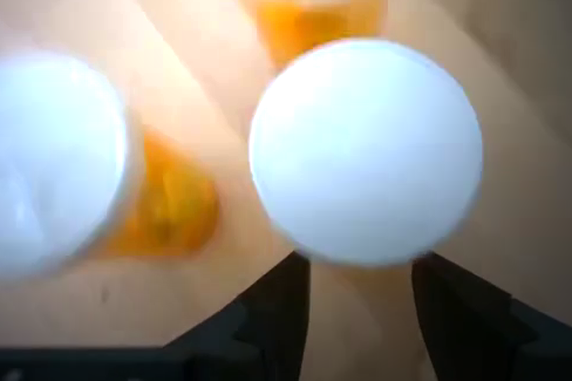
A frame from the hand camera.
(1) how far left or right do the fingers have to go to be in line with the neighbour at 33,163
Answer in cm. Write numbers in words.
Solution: left seven centimetres
